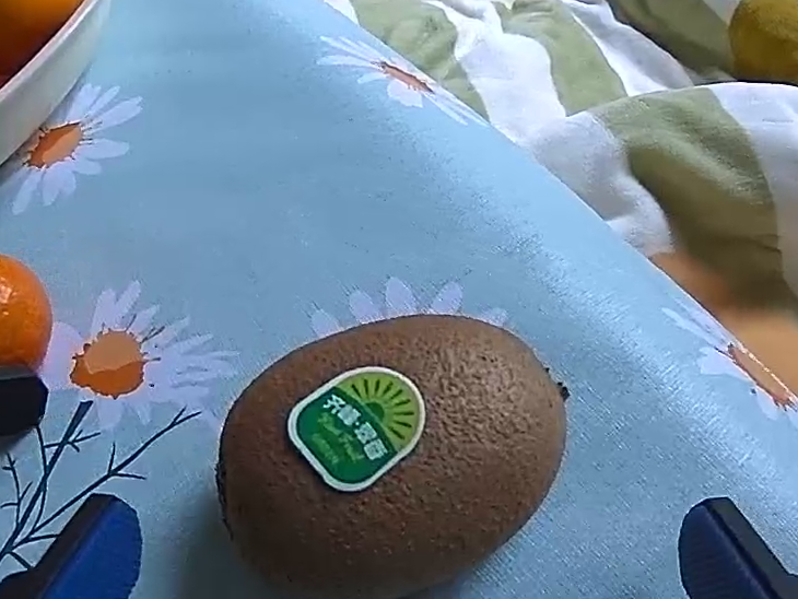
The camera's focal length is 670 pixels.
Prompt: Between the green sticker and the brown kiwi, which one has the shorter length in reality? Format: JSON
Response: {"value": "green sticker"}

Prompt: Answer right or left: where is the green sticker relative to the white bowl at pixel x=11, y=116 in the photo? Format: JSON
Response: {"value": "right"}

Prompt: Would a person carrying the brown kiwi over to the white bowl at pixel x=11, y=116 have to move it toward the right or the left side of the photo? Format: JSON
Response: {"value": "left"}

